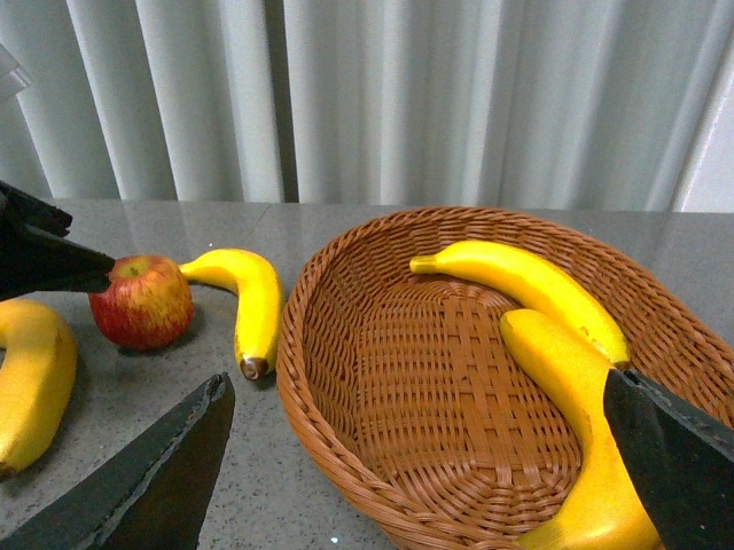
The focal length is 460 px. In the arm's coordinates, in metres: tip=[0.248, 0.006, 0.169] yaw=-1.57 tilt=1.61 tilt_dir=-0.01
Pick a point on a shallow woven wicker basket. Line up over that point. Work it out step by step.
Shallow woven wicker basket: pixel (408, 403)
Spot straight below the gripper: below the picture
Offset right in the picture ≈ 0.016 m
Offset up in the picture ≈ 0.145 m
Picture right, in the arm's axes = (cos(yaw), sin(yaw)) = (cos(-1.57), sin(-1.57)) = (0.001, -1.000)
Picture up, in the arm's axes = (-sin(yaw), cos(yaw)) = (1.000, 0.001)
Move = offset right × picture right + offset up × picture up = 0.016 × (0.001, -1.000) + 0.145 × (1.000, 0.001) = (0.145, -0.016) m
Target = tip + move = (0.248, 0.006) + (0.145, -0.016) = (0.393, -0.010) m
Length of the move = √(0.145² + (-0.016)²) = 0.146 m
Lined up before the move (within 0.02 m)? 0.146 ≥ 0.02, so no
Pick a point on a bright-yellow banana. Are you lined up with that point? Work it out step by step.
Bright-yellow banana: pixel (506, 268)
Spot straight below the gripper: below the picture
Offset right in the picture ≈ 0.107 m
Offset up in the picture ≈ 0.269 m
Picture right, in the arm's axes = (cos(yaw), sin(yaw)) = (cos(-1.57), sin(-1.57)) = (0.001, -1.000)
Picture up, in the arm's axes = (-sin(yaw), cos(yaw)) = (1.000, 0.001)
Move = offset right × picture right + offset up × picture up = 0.107 × (0.001, -1.000) + 0.269 × (1.000, 0.001) = (0.269, -0.107) m
Target = tip + move = (0.248, 0.006) + (0.269, -0.107) = (0.517, -0.101) m
Length of the move = √(0.269² + (-0.107)²) = 0.289 m
Lined up (within 0.02 m)? 0.289 ≥ 0.02, so no
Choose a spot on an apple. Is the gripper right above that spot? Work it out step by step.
Apple: pixel (143, 312)
Spot straight below the gripper: below the picture
Offset right in the picture ≈ -0.172 m
Offset up in the picture ≈ 0.202 m
Picture right, in the arm's axes = (cos(yaw), sin(yaw)) = (cos(-1.57), sin(-1.57)) = (0.001, -1.000)
Picture up, in the arm's axes = (-sin(yaw), cos(yaw)) = (1.000, 0.001)
Move = offset right × picture right + offset up × picture up = -0.172 × (0.001, -1.000) + 0.202 × (1.000, 0.001) = (0.202, 0.172) m
Target = tip + move = (0.248, 0.006) + (0.202, 0.172) = (0.450, 0.178) m
Length of the move = √(0.202² + 0.172²) = 0.265 m
Lined up (within 0.02 m)? 0.265 ≥ 0.02, so no
